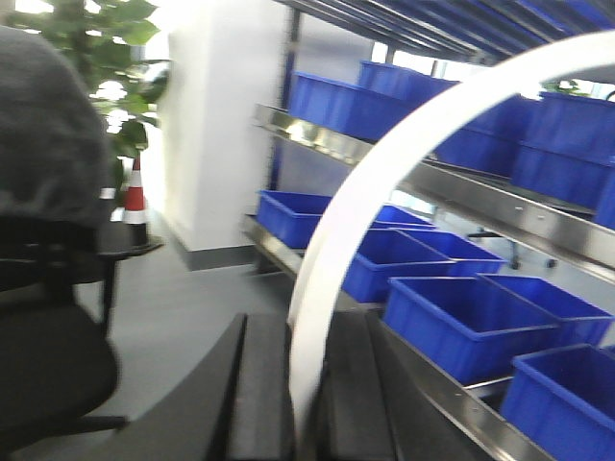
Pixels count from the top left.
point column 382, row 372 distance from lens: 0.09 m
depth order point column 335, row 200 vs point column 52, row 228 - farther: point column 52, row 228
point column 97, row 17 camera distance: 2.14 m
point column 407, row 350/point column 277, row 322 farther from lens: point column 407, row 350
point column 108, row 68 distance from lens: 2.10 m
